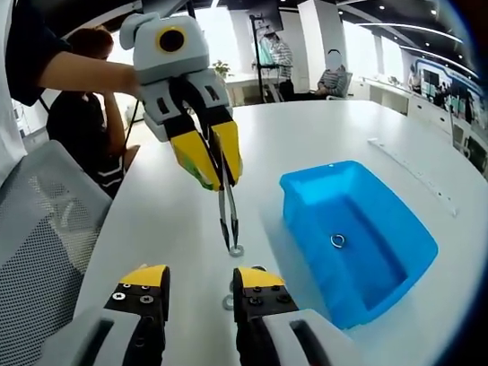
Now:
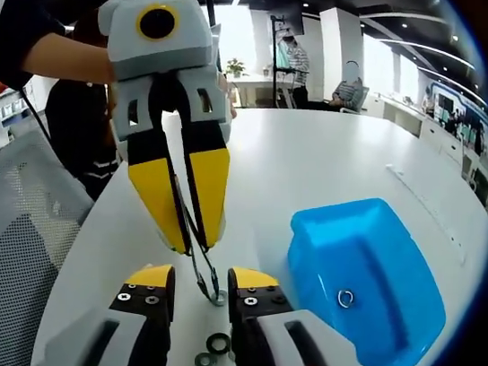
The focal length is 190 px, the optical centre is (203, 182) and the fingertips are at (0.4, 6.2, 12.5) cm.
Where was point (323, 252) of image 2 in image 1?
[314, 208]
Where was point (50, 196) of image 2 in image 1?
[73, 197]
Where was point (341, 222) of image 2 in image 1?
[324, 182]
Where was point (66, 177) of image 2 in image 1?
[86, 179]
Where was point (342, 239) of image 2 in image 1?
[329, 197]
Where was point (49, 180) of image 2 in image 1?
[72, 183]
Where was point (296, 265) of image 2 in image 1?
[291, 219]
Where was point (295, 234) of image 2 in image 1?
[286, 193]
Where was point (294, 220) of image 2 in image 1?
[283, 180]
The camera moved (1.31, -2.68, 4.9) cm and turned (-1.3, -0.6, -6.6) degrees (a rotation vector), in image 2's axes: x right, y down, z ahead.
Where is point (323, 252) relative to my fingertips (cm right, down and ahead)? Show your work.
Match in image 1: (314, 208)
Lens distortion: too large to triangulate
Depth ≈ 15.3 cm
Right of the camera ≈ 12.0 cm
Down from the camera ≈ 7.0 cm
From the fingertips = (right, down, depth) - fingertips = (12.0, 7.0, 15.3) - (0.4, 6.2, 12.5) = (11.6, 0.8, 2.8) cm
Between the fingers? no
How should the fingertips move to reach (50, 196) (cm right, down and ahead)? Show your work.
Match in image 1: (73, 197)
Lens distortion: too large to triangulate
Depth ≈ 20.7 cm
Right of the camera ≈ -21.8 cm
Down from the camera ≈ 1.9 cm
From the fingertips = (right, down, depth) - fingertips = (-21.8, 1.9, 20.7) - (0.4, 6.2, 12.5) = (-22.2, -4.3, 8.2) cm
Between the fingers? no
